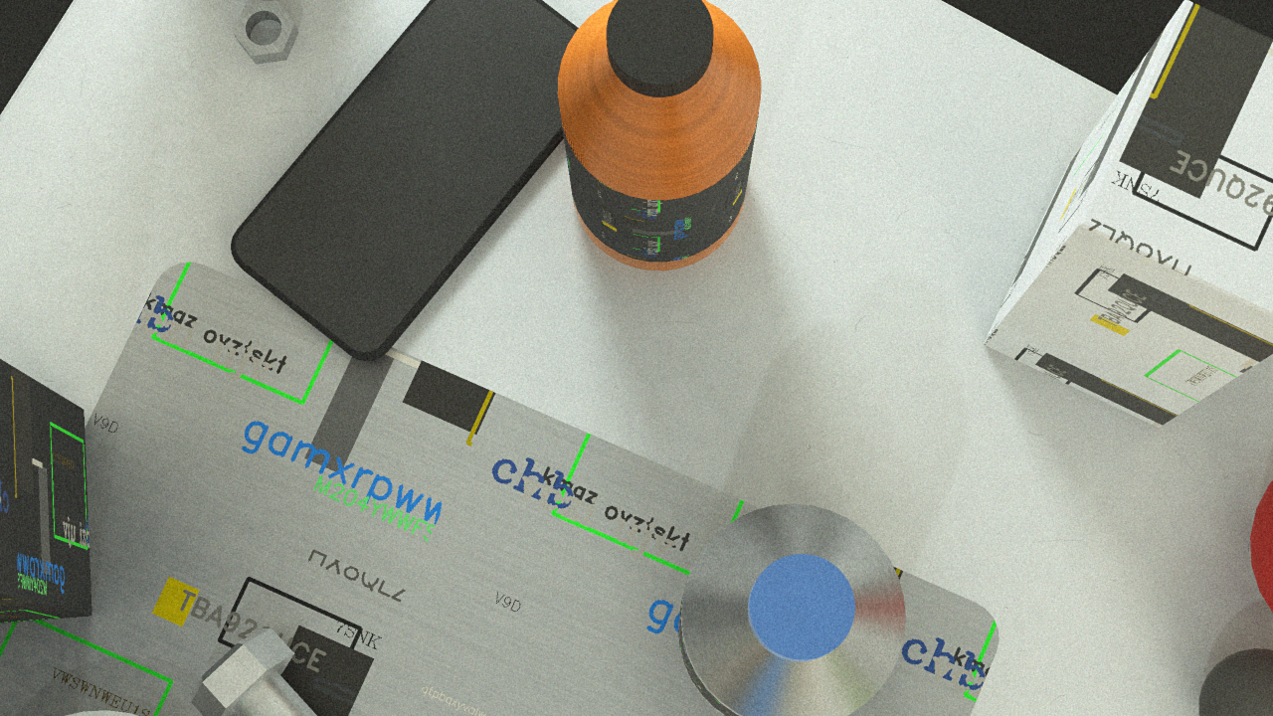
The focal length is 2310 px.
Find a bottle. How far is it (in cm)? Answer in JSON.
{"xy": [791, 615], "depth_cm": 65.4}
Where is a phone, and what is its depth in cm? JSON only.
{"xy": [411, 170], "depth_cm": 80.9}
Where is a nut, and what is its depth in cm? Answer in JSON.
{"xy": [257, 16], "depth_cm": 82.1}
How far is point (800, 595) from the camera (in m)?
0.66
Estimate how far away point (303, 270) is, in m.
0.80
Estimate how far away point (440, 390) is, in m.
0.80
